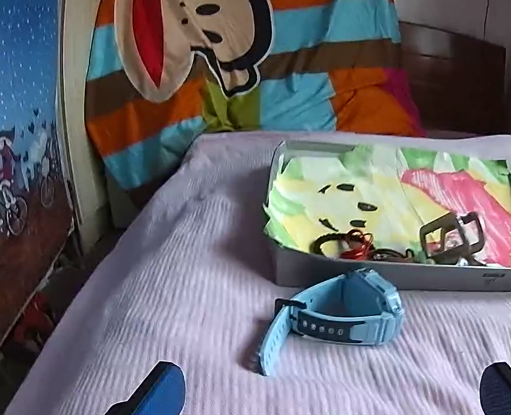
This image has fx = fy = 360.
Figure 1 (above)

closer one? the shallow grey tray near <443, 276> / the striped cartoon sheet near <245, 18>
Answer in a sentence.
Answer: Comparing the shallow grey tray near <443, 276> and the striped cartoon sheet near <245, 18>, the smaller distance from the camera belongs to the shallow grey tray.
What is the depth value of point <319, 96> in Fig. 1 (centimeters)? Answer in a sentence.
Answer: From where the picture was taken, point <319, 96> in Fig. 1 is about 126.0 cm away.
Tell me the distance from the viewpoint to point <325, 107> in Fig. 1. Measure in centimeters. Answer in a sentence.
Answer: The distance between the lens and point <325, 107> in Fig. 1 is 124.0 cm.
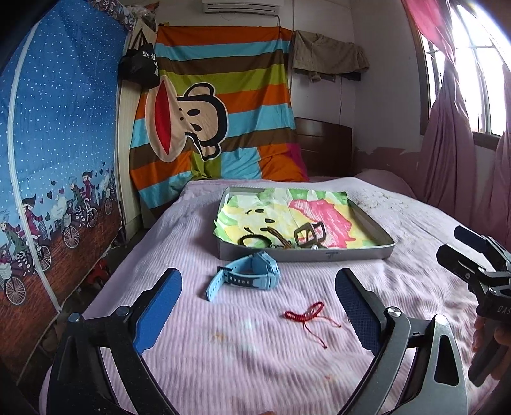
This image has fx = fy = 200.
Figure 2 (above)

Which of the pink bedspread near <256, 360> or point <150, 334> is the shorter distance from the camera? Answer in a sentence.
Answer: The nearer to the camera, of the pink bedspread near <256, 360> and point <150, 334>, is point <150, 334>.
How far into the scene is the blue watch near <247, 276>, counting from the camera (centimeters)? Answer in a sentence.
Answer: Relative to the camera, the blue watch near <247, 276> sits at a depth of 23.4 cm.
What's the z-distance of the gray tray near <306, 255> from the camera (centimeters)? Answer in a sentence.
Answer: The gray tray near <306, 255> appears at a camera distance of 29.5 cm.
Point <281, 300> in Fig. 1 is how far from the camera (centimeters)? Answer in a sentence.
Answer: Along the camera's viewing axis, point <281, 300> in Fig. 1 is 21.7 cm out.
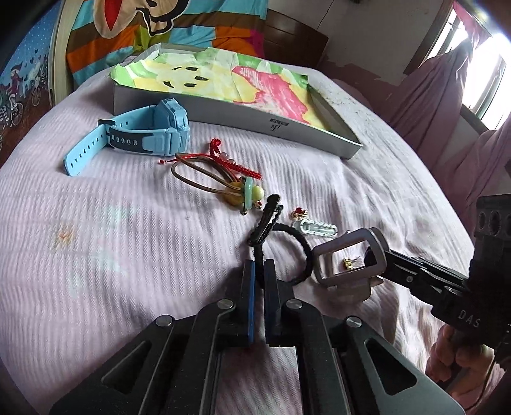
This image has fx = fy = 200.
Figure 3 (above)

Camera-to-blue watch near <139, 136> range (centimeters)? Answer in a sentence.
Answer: The distance between the lens and the blue watch near <139, 136> is 11.5 cm.
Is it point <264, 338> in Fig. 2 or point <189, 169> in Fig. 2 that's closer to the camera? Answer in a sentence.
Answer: Looking at point <264, 338> in Fig. 2 and point <189, 169> in Fig. 2, what sits nearer the lens is point <264, 338> in Fig. 2.
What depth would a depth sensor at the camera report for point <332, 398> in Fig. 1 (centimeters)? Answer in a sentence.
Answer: Point <332, 398> in Fig. 1 lies at roughly 16.4 cm from the camera.
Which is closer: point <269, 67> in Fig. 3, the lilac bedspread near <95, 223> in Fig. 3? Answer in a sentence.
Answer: Point <269, 67> in Fig. 3 and the lilac bedspread near <95, 223> in Fig. 3 differ in depth, and the closer of them is the lilac bedspread near <95, 223> in Fig. 3.
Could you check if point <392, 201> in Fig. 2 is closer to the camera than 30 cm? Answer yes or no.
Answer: No.
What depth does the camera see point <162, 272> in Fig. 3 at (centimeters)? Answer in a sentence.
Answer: Point <162, 272> in Fig. 3 sits 8.8 cm from the camera.
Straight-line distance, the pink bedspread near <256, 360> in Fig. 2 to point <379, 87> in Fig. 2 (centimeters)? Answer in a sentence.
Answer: The distance from the pink bedspread near <256, 360> in Fig. 2 to point <379, 87> in Fig. 2 is 199.0 cm.
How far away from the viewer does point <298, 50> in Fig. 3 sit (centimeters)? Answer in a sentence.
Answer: Point <298, 50> in Fig. 3 is at a depth of 118.7 cm.
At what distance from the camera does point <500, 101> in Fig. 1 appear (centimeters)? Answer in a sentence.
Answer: From where the picture was taken, point <500, 101> in Fig. 1 is about 148.9 cm away.
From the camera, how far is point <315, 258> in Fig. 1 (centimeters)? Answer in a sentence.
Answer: The picture puts point <315, 258> in Fig. 1 at a depth of 24.6 cm.
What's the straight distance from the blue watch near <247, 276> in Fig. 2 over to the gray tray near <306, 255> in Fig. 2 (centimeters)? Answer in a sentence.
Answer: The distance separating the blue watch near <247, 276> in Fig. 2 and the gray tray near <306, 255> in Fig. 2 is roughly 10.9 cm.
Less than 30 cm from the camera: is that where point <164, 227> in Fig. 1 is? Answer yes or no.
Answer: No.
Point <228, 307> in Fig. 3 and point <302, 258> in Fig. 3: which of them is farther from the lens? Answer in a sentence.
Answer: Between point <228, 307> in Fig. 3 and point <302, 258> in Fig. 3, the greater distance from the camera belongs to point <302, 258> in Fig. 3.
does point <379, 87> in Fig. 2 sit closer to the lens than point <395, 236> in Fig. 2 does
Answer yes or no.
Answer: No.
